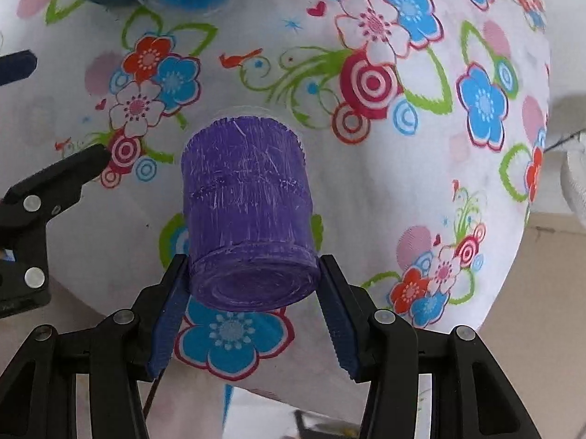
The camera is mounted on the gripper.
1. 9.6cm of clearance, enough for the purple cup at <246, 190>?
Yes.
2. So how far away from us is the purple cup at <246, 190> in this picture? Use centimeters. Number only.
10.8
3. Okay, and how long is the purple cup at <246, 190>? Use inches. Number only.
3.5
